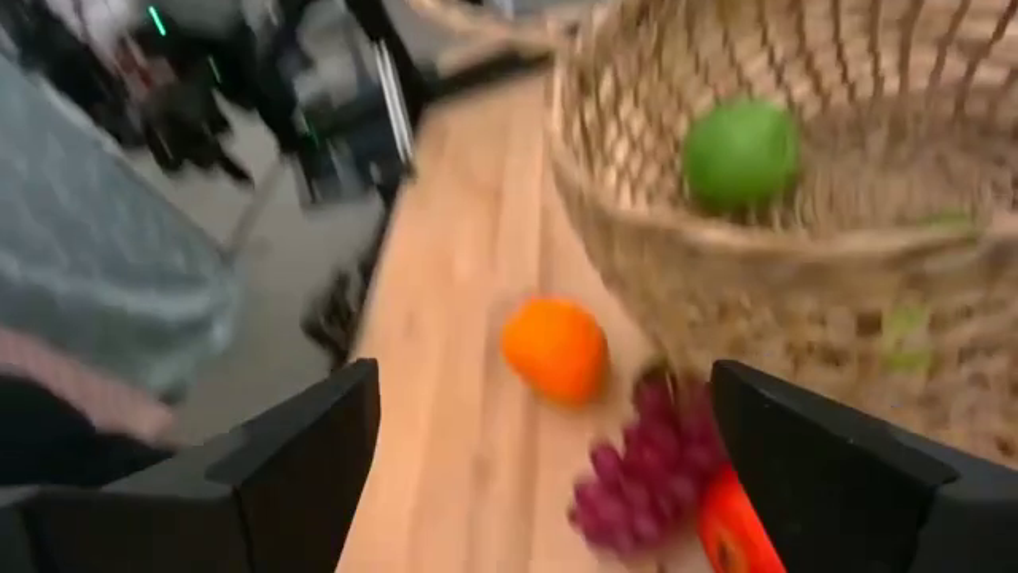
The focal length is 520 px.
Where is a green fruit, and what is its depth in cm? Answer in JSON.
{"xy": [740, 152], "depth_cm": 35.4}
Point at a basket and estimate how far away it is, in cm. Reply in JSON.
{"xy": [824, 288], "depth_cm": 16.1}
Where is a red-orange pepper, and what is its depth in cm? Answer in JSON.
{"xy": [740, 532], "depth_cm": 23.5}
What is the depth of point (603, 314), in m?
0.41
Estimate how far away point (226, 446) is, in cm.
6.8
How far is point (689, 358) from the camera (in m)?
0.24
